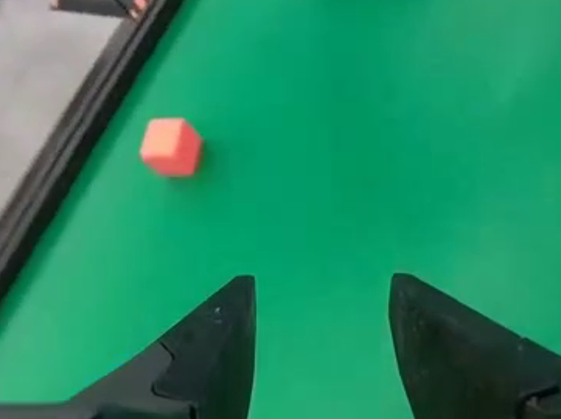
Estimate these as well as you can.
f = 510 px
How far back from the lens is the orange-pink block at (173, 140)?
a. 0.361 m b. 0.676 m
a. 0.361 m
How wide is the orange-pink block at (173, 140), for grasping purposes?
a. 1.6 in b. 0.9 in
a. 1.6 in
